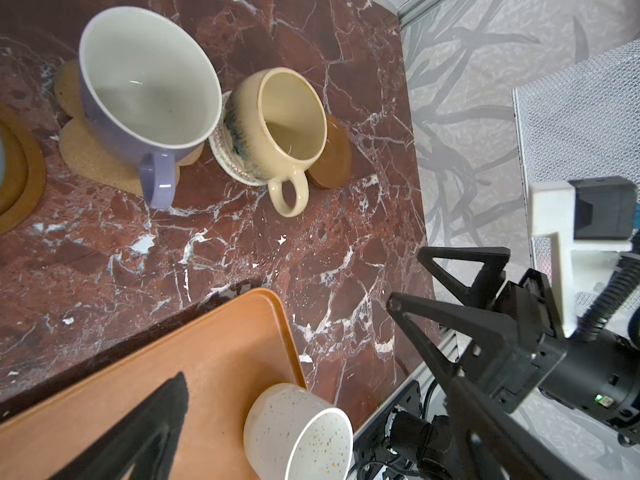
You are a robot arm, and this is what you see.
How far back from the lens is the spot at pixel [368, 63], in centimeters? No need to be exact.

Maybe 51 centimeters.

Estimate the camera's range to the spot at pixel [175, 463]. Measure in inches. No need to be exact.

10 inches, roughly.

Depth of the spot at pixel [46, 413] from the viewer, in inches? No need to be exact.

About 8 inches from the camera.

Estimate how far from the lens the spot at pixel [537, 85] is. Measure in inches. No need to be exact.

Estimated at 17 inches.

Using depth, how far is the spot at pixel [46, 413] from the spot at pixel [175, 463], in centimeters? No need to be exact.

Estimated: 12 centimeters.

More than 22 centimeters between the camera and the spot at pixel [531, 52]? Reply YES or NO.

YES.

